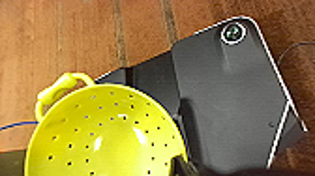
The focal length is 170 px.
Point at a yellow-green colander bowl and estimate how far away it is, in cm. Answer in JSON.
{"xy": [104, 137], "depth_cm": 16.5}
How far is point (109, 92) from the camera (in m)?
0.150
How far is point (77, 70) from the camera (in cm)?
113.3
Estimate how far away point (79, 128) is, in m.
0.159
